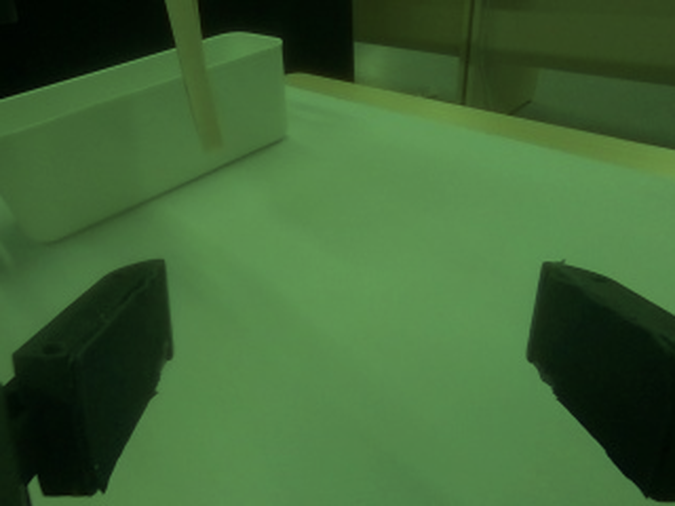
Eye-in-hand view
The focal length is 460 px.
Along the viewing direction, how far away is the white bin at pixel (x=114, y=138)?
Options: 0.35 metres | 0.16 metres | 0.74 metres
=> 0.35 metres
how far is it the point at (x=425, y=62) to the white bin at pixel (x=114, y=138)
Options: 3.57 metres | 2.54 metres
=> 2.54 metres
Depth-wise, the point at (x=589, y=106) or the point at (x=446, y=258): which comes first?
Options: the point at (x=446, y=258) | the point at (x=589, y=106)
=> the point at (x=446, y=258)
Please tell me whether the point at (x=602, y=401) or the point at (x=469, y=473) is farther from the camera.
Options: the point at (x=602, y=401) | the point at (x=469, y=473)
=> the point at (x=469, y=473)
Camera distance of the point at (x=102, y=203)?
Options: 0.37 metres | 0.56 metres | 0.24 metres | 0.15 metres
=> 0.37 metres
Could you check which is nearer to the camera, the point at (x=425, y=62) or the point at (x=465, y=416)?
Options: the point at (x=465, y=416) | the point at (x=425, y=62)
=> the point at (x=465, y=416)
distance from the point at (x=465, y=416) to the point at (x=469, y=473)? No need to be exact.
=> 0.03 metres
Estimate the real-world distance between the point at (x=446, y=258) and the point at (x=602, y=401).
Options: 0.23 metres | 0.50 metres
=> 0.23 metres
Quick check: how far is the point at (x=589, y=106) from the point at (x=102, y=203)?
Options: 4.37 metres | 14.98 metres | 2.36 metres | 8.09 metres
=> 2.36 metres
